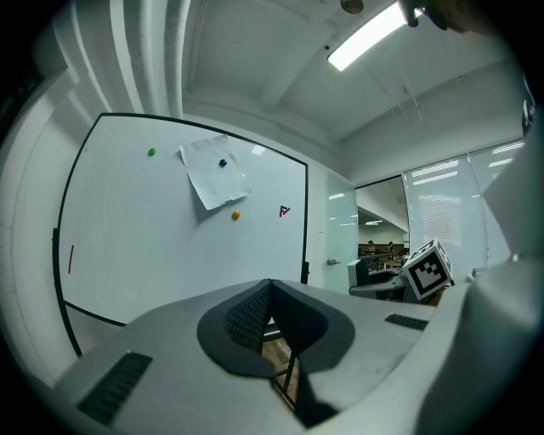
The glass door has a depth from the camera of 203.7 centimeters.
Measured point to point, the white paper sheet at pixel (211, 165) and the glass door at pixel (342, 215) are 213.2 centimeters apart.
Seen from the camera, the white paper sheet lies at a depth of 47.9 centimeters.
